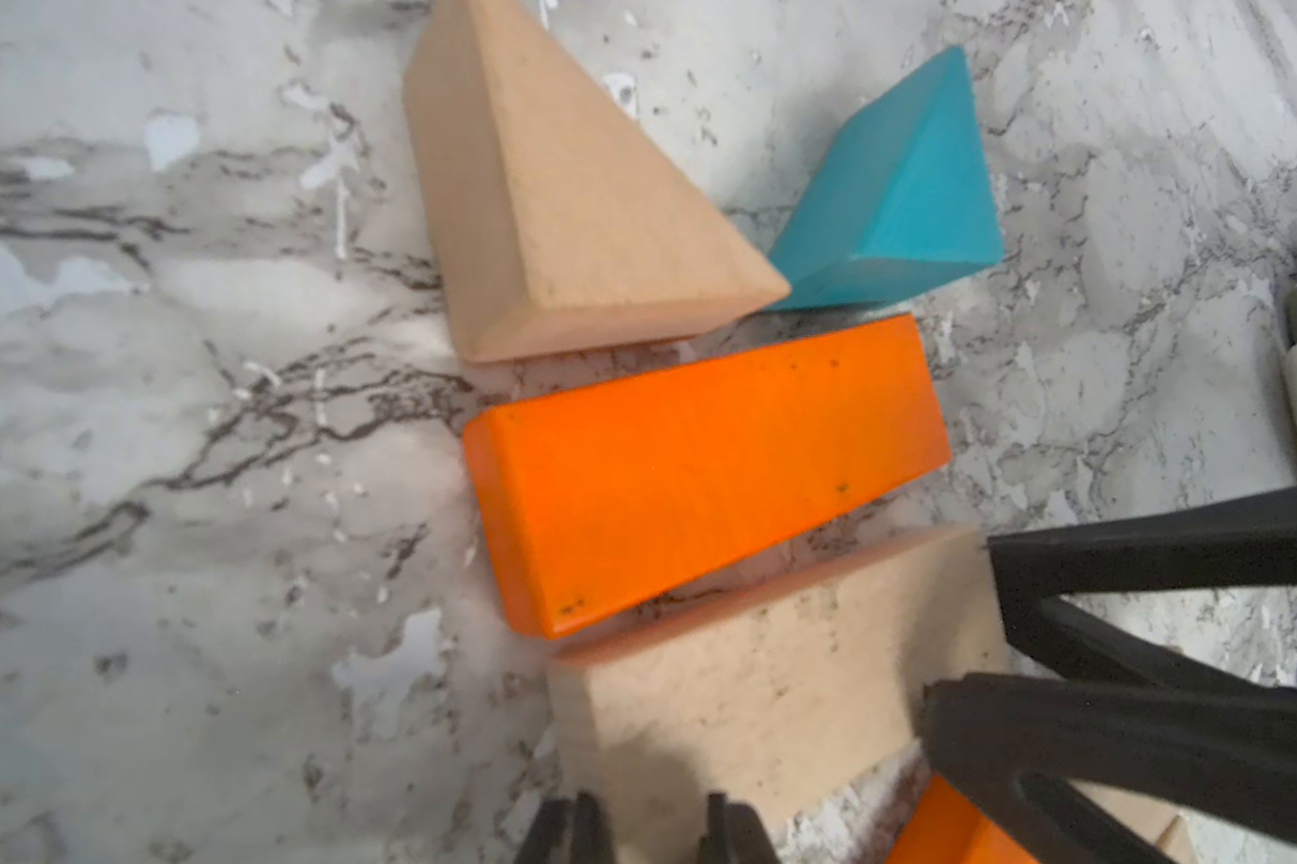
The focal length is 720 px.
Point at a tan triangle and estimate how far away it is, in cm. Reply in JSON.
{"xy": [589, 251], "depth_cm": 8.4}
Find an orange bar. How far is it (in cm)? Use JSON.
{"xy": [646, 478], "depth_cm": 10.1}
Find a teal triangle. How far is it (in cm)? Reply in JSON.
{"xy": [896, 219], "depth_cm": 11.5}
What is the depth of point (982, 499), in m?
0.17
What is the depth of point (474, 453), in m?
0.10
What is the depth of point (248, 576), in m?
0.09
